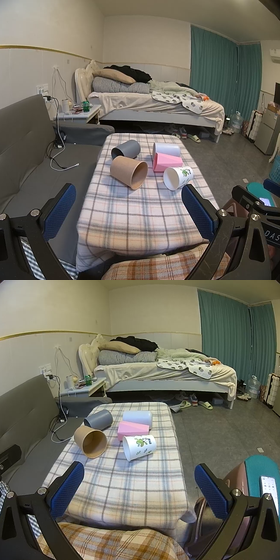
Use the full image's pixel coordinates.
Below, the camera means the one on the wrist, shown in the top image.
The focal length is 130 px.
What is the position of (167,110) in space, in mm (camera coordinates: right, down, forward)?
(358, -389, 1705)

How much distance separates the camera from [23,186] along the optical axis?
1.685ft

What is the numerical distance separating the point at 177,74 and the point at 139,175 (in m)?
3.16

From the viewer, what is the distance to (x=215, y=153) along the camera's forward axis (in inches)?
64.04

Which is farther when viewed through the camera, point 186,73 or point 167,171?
point 186,73

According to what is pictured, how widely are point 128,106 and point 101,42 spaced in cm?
211.3

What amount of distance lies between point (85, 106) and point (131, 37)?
249.6 cm

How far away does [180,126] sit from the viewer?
205.5cm

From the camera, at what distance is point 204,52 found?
2.60 meters

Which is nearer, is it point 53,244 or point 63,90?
point 53,244

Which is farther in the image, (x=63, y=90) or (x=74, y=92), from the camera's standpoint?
(x=74, y=92)

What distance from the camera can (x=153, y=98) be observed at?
165.8 centimetres

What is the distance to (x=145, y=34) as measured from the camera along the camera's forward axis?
2445mm

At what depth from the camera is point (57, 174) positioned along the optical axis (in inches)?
25.76

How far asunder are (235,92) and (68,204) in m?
4.37

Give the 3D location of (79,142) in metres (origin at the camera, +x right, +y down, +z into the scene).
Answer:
(-0.492, 0.014, 1.000)

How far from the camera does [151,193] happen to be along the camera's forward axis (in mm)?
374
